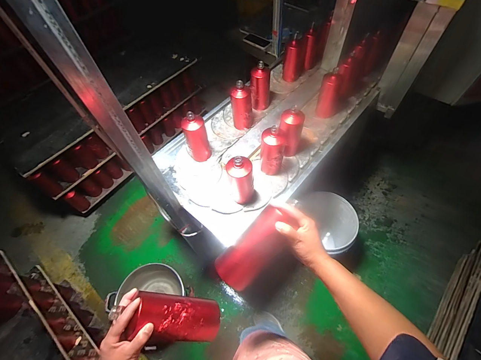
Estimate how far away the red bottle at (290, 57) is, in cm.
119.4
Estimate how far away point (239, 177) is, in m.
0.785
